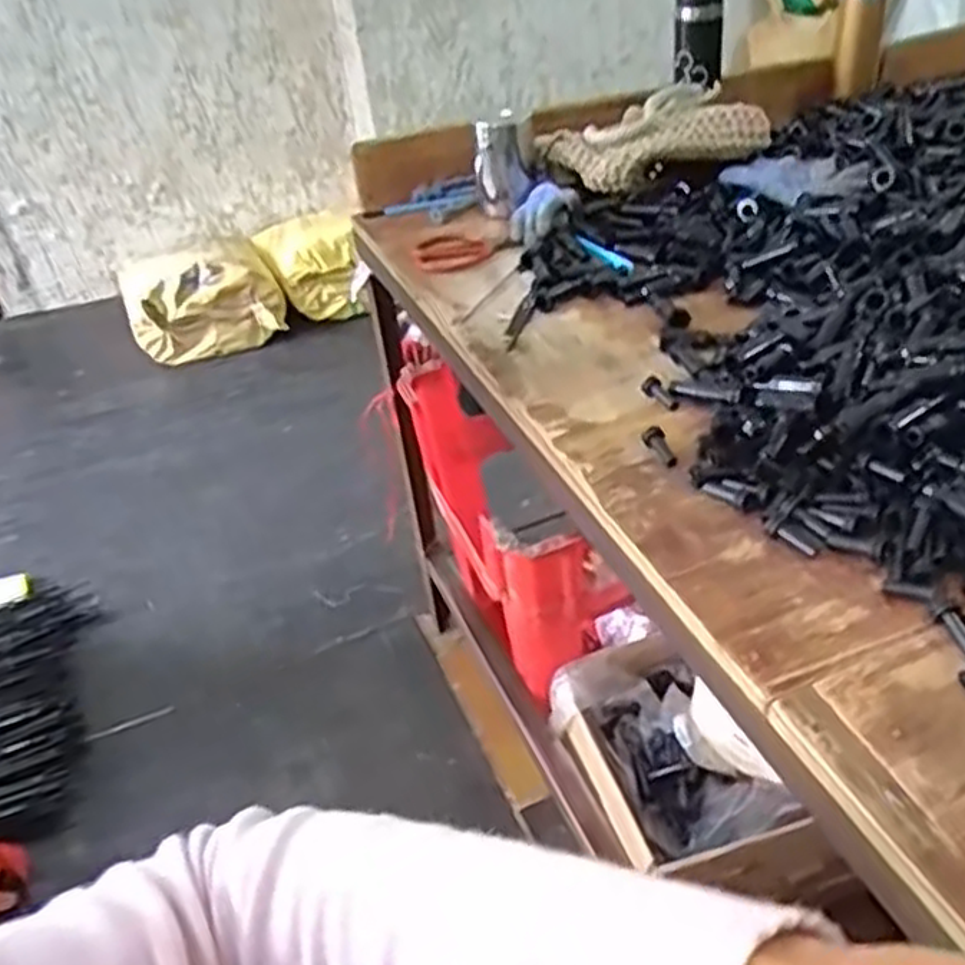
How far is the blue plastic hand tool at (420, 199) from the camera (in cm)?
120.3
